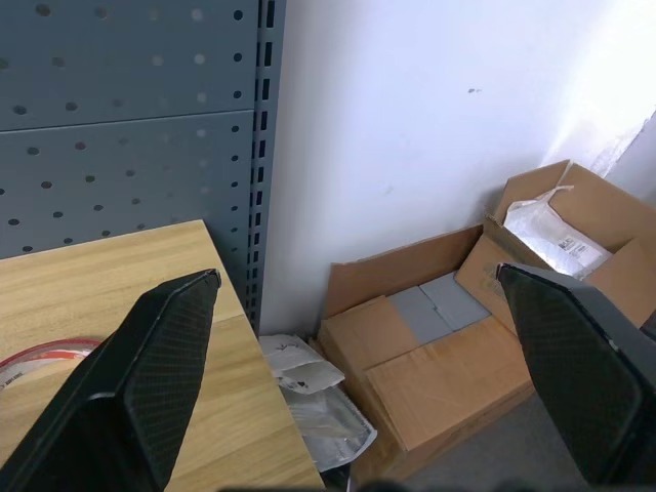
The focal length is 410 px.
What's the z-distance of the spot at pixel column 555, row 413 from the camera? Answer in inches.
about 3.2in
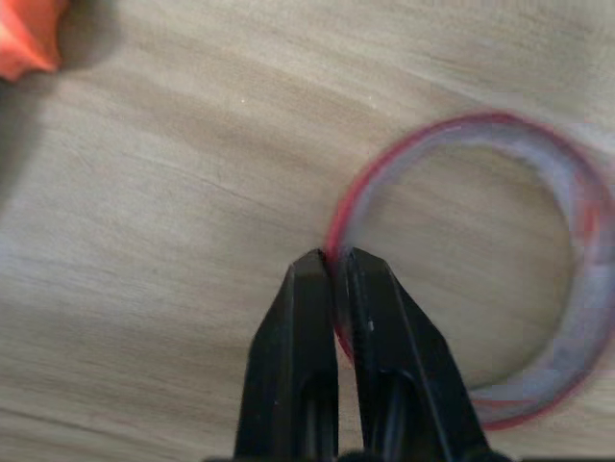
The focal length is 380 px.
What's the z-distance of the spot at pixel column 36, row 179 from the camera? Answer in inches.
about 3.9in
